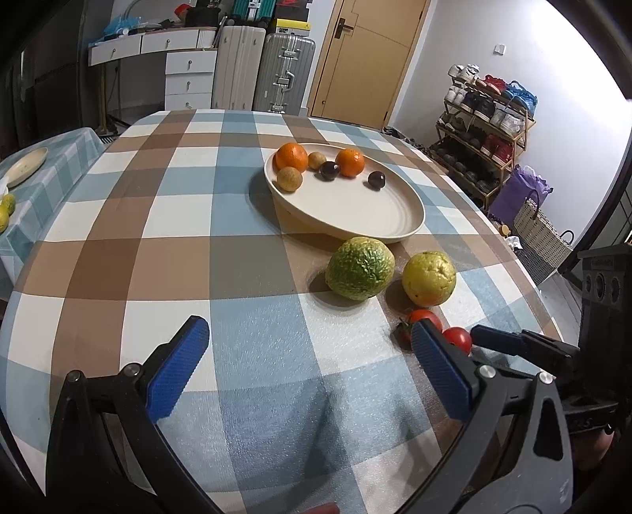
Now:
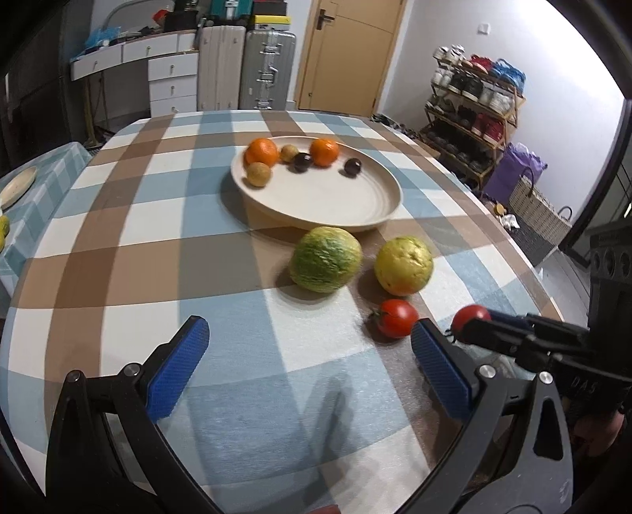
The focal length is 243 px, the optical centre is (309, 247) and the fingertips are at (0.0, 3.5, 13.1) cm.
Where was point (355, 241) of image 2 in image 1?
[389, 253]
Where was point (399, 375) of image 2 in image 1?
[423, 381]
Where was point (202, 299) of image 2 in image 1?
[235, 300]
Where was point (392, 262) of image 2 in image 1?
[422, 275]
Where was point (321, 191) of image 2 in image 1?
[348, 201]
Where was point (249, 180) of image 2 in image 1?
[279, 184]
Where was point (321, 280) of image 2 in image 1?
[360, 288]
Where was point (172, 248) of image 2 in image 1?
[202, 245]
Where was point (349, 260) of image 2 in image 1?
[386, 270]
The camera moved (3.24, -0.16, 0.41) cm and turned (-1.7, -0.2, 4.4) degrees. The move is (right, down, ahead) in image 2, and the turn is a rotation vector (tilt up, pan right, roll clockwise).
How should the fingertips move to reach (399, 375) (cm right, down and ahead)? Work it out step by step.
Same point in image 1: (423, 381)
Lens distortion: too large to triangulate
Depth ~ 16.4 cm
Right of the camera ~ 7.1 cm
Down from the camera ~ 10.2 cm
Offset = (right, down, depth) - fingertips = (7.1, 10.2, 16.4) - (0.0, 3.5, 13.1) = (7.1, 6.7, 3.3) cm
Between the fingers? no
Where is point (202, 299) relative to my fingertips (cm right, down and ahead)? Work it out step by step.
Same point in image 1: (235, 300)
Lens distortion: too large to triangulate
Depth ~ 18.3 cm
Right of the camera ~ -8.9 cm
Down from the camera ~ 4.3 cm
Offset = (right, down, depth) - fingertips = (-8.9, 4.3, 18.3) - (0.0, 3.5, 13.1) = (-8.9, 0.8, 5.2) cm
Between the fingers? no
